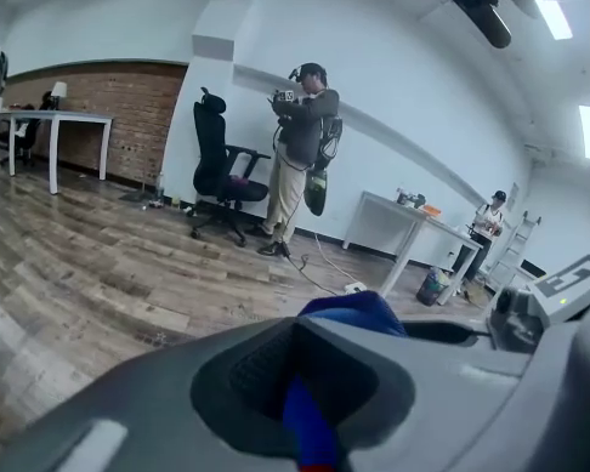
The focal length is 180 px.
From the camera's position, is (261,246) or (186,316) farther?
(261,246)

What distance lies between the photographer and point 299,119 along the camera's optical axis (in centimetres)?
106.3

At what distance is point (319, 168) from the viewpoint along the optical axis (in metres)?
1.341

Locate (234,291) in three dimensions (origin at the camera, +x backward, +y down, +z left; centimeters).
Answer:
(-94.2, 30.2, 32.2)

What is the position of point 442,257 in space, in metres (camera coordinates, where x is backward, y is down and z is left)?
(-2.539, 0.382, -2.419)

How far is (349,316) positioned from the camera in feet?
0.432

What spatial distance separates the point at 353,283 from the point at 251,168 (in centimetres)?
135.9

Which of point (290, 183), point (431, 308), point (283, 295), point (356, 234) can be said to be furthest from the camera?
point (356, 234)

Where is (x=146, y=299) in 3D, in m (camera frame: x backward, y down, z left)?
(-0.657, 0.284, 0.650)

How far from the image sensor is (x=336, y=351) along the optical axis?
0.077 meters

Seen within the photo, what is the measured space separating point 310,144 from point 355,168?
879 mm

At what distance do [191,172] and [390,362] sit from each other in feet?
6.038

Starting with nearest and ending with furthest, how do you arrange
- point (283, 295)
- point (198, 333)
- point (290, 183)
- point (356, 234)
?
point (198, 333) → point (283, 295) → point (290, 183) → point (356, 234)

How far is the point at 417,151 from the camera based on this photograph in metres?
1.790

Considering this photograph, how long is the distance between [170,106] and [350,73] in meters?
1.769

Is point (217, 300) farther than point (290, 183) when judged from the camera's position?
No

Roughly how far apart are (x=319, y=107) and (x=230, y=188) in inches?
33.32

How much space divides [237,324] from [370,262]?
66.97 inches

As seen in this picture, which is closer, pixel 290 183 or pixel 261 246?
pixel 290 183

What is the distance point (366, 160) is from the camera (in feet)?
5.937

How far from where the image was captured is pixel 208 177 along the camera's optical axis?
1221mm

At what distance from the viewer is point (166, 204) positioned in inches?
60.68

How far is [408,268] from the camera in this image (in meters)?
2.297
